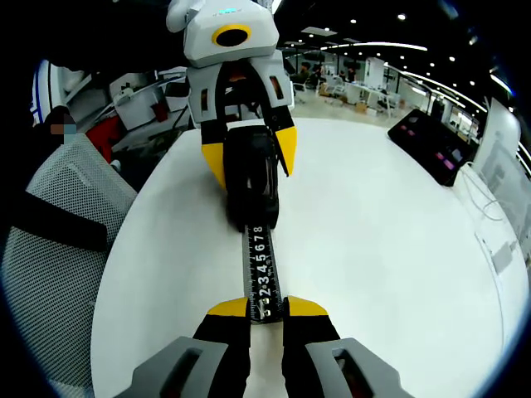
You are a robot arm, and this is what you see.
i need the depth for the tape measure at x=262, y=288
In inches, please. Number only.
4.8
The tape measure at x=262, y=288: how wide? In inches, please. Number only.
1.0
